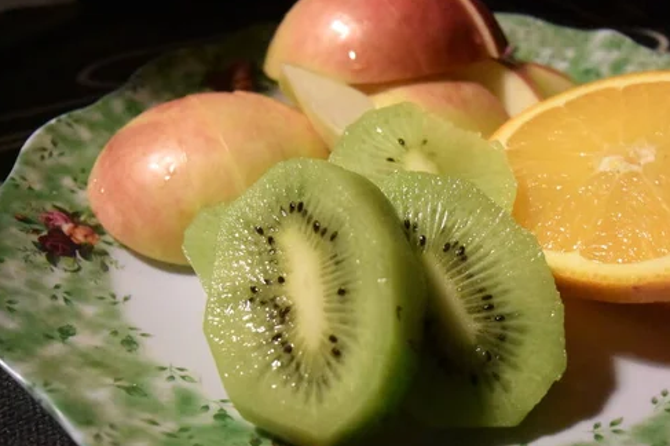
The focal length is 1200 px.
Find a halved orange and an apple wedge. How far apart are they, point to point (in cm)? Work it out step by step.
Halved orange: at (658, 181), depth ≈ 27.4 cm
Apple wedge: at (189, 165), depth ≈ 29.8 cm
Difference in the image plane ≈ 11.1 cm
Depth difference = 29.8 - 27.4 = 2.4 cm
Distance = sqrt(difference in the image plane^2 + depth difference^2) = sqrt(11.1^2 + 2.4^2) = 11.4 cm
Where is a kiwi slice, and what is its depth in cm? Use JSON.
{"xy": [314, 304], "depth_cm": 24.2}
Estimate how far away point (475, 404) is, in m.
0.244
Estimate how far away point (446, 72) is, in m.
0.336
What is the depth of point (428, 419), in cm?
24.6
